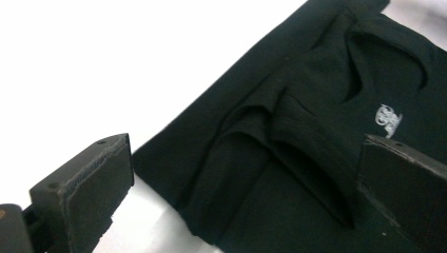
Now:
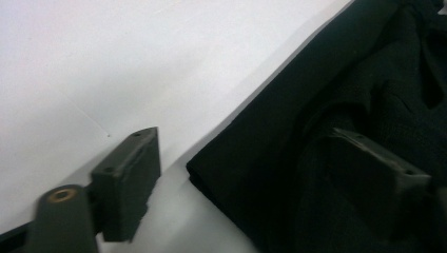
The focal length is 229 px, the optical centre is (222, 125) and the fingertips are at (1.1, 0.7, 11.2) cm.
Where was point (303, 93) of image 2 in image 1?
[229, 99]
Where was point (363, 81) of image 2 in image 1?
[269, 86]
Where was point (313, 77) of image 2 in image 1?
[241, 85]
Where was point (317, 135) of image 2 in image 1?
[228, 132]
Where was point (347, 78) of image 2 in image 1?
[261, 85]
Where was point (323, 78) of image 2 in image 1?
[249, 85]
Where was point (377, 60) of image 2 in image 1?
[290, 67]
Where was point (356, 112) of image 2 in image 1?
[264, 112]
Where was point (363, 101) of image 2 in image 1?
[264, 103]
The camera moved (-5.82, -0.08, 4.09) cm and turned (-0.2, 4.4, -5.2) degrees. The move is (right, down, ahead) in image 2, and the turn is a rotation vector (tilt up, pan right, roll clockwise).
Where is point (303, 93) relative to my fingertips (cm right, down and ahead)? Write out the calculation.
In image 1: (229, 99)
Lens distortion: small
With the camera's turn undone = (229, 99) rotated by (0.2, -4.4, 5.2) degrees = (214, 98)
Disparity in x = 214 − 303 = -89 px
Pixels from centre = 214 − 222 = -8 px
Depth = (focal length × move right − pixels from centre × move ahead) / disparity = (229 × (-5.82) − (-8) × 4.09) / (-89) = (-1332.78 − (-32.72)) / (-89) = -1300.06 / (-89) = 14.6 cm
Right of the camera = (x − centre x) × depth / focal length = (303 − 222) × 14.6 / 229 = 5.2 cm
Down from the camera = (y − centre y) × depth / focal length = (93 − 125) × 14.6 / 229 = -2.0 cm
From the fingertips = (right, down, depth) − fingertips = (5.2, -2.0, 14.6) − (1.1, 0.7, 11.2) = (4.1, -2.7, 3.4) cm
Is that point where the fingertips would close? no
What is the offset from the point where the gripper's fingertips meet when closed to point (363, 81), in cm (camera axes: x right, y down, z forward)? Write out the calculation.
In image 1: (269, 86)
Lens distortion: small
With the camera's turn undone = (269, 86) rotated by (0.2, -4.4, 5.2) degrees = (254, 89)
Disparity in x = 254 − 363 = -109 px
Pixels from centre = 254 − 222 = 32 px
Depth = (focal length × move right − pixels from centre × move ahead) / disparity = (229 × (-5.82) − 32 × 4.09) / (-109) = (-1332.78 − 130.88) / (-109) = -1463.66 / (-109) = 13.4 cm
Right of the camera = (x − centre x) × depth / focal length = (363 − 222) × 13.4 / 229 = 8.3 cm
Down from the camera = (y − centre y) × depth / focal length = (81 − 125) × 13.4 / 229 = -2.6 cm
From the fingertips = (right, down, depth) − fingertips = (8.3, -2.6, 13.4) − (1.1, 0.7, 11.2) = (7.2, -3.3, 2.2) cm
Is that point where the fingertips would close? no
